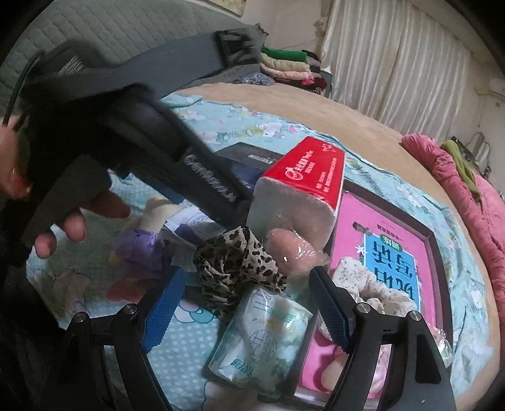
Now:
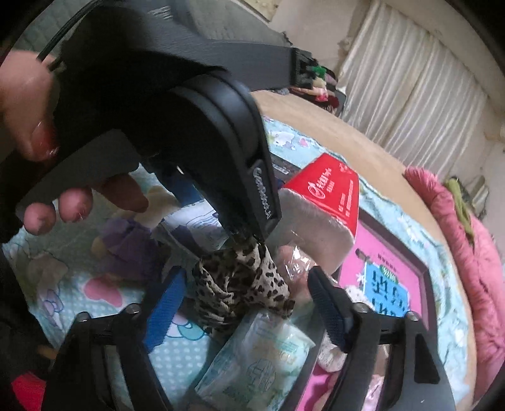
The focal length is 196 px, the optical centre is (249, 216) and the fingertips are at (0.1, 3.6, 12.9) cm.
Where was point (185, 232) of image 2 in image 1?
[187, 228]
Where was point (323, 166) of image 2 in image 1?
[304, 149]
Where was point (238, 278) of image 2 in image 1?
[232, 260]
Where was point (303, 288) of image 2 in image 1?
[295, 266]
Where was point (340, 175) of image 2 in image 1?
[322, 155]
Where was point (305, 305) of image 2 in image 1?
[300, 282]
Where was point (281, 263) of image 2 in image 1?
[274, 246]
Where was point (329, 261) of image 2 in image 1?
[317, 237]
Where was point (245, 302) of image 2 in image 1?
[241, 280]
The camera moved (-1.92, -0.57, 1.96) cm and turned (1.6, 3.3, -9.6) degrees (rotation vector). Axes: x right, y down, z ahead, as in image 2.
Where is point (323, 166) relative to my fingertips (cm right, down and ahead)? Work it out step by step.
Match in image 1: (304, 149)
Lens distortion: small
With the camera's turn undone = (304, 149) rotated by (-1.6, -3.3, 9.6) degrees = (301, 165)
Parallax in x = 301 − 323 = -22 px
Pixels from centre = 301 − 249 = 52 px
Depth = (focal length × move right − pixels from centre × move ahead) ÷ parallax = (196 × (-1.92) − 52 × 1.96) ÷ (-22) = (-376.32 − 101.92) ÷ (-22) = -478.24 ÷ (-22) = 21.7 cm
Right of the camera ≈ 8.9 cm
Down from the camera ≈ -6.0 cm
Offset = (right, down, depth) − fingertips = (8.9, -6.0, 21.7) − (0.1, 3.6, 12.9) = (8.8, -9.6, 8.8) cm
Between the fingers? no
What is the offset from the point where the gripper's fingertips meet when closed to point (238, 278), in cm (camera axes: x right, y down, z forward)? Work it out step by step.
Match in image 1: (232, 260)
Lens distortion: small
With the camera's turn undone = (232, 260) rotated by (-1.6, -3.3, 9.6) degrees = (213, 262)
Parallax in x = 213 − 238 = -25 px
Pixels from centre = 213 − 249 = -36 px
Depth = (focal length × move right − pixels from centre × move ahead) ÷ parallax = (196 × (-1.92) − (-36) × 1.96) ÷ (-25) = (-376.32 − (-70.56)) ÷ (-25) = -305.76 ÷ (-25) = 12.2 cm
Right of the camera = (x − centre x) × depth ÷ focal length = (238 − 249) × 12.2 ÷ 196 = -0.7 cm
Down from the camera = (y − centre y) × depth ÷ focal length = (278 − 216) × 12.2 ÷ 196 = 3.9 cm
Offset = (right, down, depth) − fingertips = (-0.7, 3.9, 12.2) − (0.1, 3.6, 12.9) = (-0.8, 0.3, -0.7) cm
Between the fingers? yes
